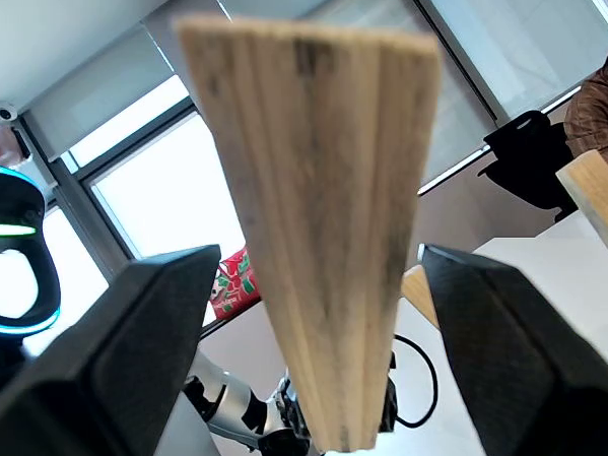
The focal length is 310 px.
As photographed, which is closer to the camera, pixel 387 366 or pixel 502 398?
pixel 502 398

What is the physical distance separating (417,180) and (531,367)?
0.046 m

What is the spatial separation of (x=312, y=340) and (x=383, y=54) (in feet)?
0.266

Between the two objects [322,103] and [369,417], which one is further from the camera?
[369,417]

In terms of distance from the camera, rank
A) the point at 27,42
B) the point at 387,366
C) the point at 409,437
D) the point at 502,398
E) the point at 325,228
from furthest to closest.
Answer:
the point at 27,42 → the point at 409,437 → the point at 387,366 → the point at 325,228 → the point at 502,398

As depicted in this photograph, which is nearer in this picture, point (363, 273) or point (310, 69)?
point (310, 69)

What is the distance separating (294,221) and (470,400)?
0.061m

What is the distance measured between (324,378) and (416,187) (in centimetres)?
7.7

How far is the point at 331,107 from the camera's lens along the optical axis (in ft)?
0.216

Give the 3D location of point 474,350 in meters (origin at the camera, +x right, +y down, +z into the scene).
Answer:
(0.039, 0.028, 0.069)

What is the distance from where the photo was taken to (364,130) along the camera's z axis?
0.069 meters

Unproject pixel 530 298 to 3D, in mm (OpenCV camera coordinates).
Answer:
(46, 14, 61)

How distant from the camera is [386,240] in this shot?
0.083 m

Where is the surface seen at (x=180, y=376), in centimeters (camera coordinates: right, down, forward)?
(-3.0, 3.6, 7.5)

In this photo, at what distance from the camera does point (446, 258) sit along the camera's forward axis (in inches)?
3.26

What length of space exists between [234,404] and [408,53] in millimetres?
489

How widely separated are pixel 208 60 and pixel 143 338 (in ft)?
0.186

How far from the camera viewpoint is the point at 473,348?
0.070 m

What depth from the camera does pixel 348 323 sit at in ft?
0.311

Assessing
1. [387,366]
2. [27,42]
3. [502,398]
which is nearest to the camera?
[502,398]

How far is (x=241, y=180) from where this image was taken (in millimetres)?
75

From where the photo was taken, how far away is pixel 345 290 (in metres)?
0.089

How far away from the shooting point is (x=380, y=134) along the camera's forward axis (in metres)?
0.070
